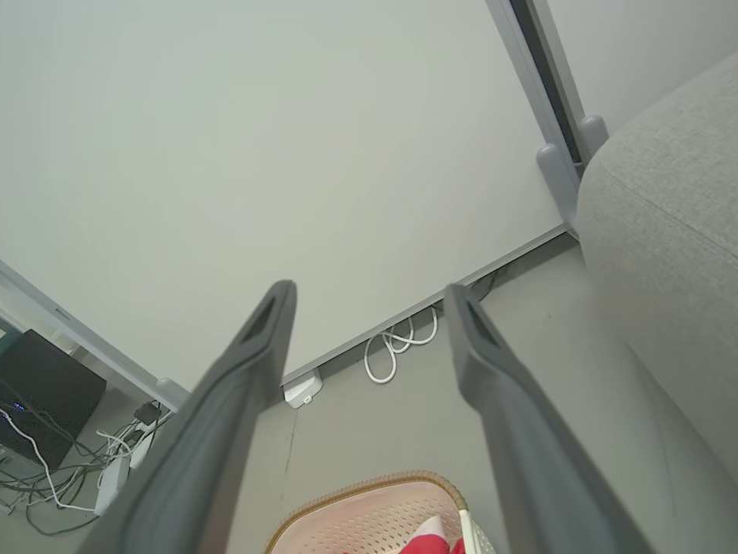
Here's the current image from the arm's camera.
**Question:** Give an estimate of the distance between the spot at pixel [709, 527] and the basket located at [377, 507]. Use centimetres.
**Answer:** 36.7 centimetres.

**Question:** Which is nearer to us in this shot, the spot at pixel [31, 29] or the black box located at [31, 393]?
**Answer:** The spot at pixel [31, 29].

**Question:** What is the distance between the camera and the spot at pixel [712, 404] (centimetres)?
**Answer:** 26.2 centimetres.

**Question:** Need depth of the basket located at [377, 507] from the camera. Use centimetres.
**Answer:** 48.3 centimetres.

